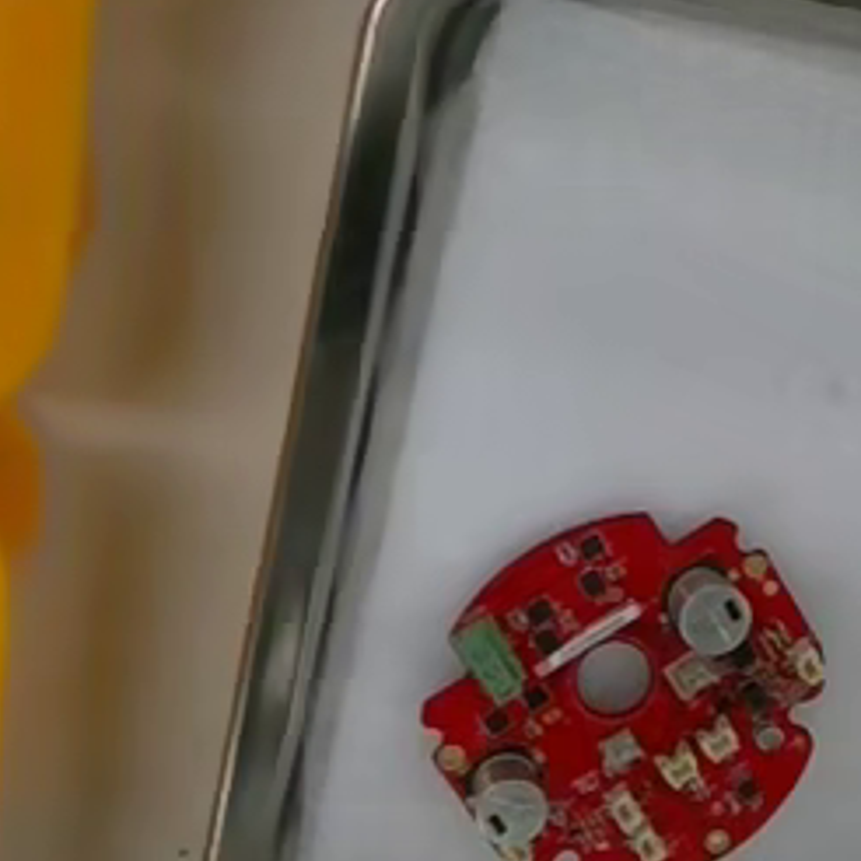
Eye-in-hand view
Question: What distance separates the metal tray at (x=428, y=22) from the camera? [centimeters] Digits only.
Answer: 26.2

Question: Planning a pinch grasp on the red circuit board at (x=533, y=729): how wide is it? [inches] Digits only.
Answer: 3.6

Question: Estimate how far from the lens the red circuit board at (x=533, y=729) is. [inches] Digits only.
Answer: 12.8

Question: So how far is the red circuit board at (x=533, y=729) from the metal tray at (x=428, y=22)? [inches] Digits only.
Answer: 6.4

